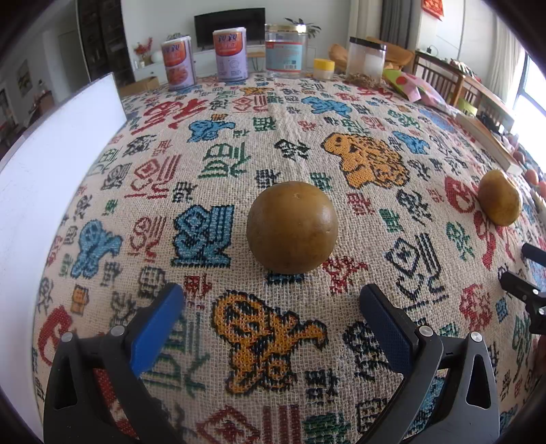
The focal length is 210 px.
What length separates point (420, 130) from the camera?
0.809ft

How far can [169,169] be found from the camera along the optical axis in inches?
7.06

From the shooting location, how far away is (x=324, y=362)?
0.290ft

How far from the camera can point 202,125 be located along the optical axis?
0.229 metres

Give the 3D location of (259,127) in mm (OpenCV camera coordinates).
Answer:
(-12, -112, 220)

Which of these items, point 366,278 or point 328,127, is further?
point 328,127

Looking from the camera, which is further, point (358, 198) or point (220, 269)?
point (358, 198)

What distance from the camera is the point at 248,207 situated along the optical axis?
14.9cm

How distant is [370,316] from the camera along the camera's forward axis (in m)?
0.090

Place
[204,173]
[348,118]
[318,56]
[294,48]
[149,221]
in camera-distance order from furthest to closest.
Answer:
[318,56] > [294,48] > [348,118] > [204,173] > [149,221]

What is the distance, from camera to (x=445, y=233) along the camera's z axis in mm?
133

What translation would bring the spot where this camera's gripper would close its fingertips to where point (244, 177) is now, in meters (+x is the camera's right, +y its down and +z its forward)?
(-0.021, -0.074, 0.038)

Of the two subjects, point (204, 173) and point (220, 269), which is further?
point (204, 173)

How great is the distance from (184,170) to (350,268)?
0.518 ft

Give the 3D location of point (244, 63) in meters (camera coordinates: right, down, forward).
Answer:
(-0.050, -0.323, 0.326)

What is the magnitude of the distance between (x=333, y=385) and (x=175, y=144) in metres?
0.252

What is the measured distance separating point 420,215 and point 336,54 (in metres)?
2.066

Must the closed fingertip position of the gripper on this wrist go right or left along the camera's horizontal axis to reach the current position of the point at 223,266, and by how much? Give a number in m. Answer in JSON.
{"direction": "left", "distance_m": 0.027}

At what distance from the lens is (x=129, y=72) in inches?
71.41

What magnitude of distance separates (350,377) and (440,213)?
15.8 cm

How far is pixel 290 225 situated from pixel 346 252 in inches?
2.19

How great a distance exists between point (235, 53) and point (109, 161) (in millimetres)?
297

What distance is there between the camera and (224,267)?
0.122m

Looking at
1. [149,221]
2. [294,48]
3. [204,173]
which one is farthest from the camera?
[294,48]

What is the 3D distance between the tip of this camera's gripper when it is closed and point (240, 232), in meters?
0.036

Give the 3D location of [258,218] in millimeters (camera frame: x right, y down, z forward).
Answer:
(-5, -3, 98)

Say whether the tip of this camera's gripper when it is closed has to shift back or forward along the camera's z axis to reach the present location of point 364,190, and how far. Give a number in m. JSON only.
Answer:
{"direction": "forward", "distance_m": 0.029}
